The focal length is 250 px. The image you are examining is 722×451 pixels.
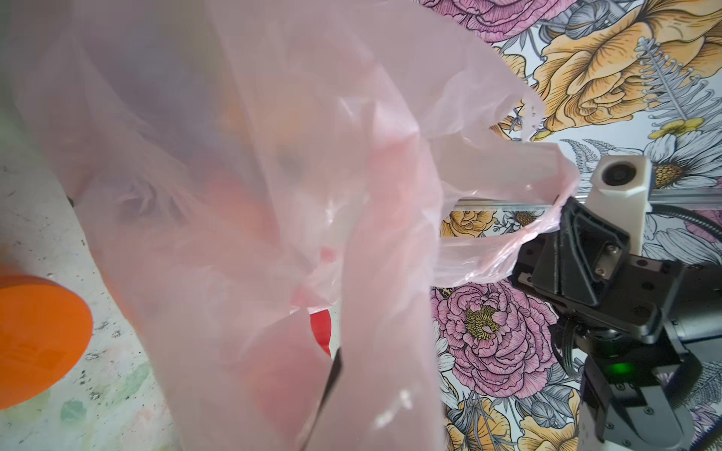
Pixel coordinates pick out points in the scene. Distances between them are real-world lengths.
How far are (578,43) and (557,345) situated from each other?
0.450 meters

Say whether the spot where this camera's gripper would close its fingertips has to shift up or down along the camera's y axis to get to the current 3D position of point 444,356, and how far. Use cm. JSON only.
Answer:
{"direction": "down", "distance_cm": 35.0}

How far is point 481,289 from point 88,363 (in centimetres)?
87.0

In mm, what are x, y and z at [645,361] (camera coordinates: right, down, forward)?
(281, 129, 242)

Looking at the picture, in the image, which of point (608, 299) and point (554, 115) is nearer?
point (608, 299)

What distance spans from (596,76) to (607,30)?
0.085m

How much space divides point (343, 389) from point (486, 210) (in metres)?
0.941

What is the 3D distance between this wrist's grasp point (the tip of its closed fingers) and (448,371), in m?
0.821

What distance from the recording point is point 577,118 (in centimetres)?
54.1

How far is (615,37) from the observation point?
40.1 cm

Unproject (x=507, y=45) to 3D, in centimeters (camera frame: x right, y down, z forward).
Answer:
(27.0, -27.8, 43.8)

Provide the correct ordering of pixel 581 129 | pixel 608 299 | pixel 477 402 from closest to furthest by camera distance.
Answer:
1. pixel 608 299
2. pixel 581 129
3. pixel 477 402

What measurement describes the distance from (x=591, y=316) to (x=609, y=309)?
16 millimetres

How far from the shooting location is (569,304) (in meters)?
0.208

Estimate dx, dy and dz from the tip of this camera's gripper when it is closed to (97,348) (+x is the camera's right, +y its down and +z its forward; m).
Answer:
(-0.220, 0.057, 0.126)

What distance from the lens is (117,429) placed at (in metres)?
0.232

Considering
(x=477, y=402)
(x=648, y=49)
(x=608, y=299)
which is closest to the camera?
(x=608, y=299)

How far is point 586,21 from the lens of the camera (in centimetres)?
38.9

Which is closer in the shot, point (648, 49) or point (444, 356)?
point (648, 49)

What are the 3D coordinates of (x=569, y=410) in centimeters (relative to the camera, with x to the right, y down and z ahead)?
(53.7, 44.7, 62.5)

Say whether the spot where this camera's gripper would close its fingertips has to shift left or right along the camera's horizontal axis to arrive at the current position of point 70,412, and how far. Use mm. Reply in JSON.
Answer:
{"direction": "left", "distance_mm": 228}

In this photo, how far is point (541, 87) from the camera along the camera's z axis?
494 millimetres

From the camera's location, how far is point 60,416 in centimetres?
20.1

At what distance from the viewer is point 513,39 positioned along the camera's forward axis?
0.427 m

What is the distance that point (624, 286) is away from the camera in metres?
0.192

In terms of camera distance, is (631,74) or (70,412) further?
(631,74)

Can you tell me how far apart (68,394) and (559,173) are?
41.1cm
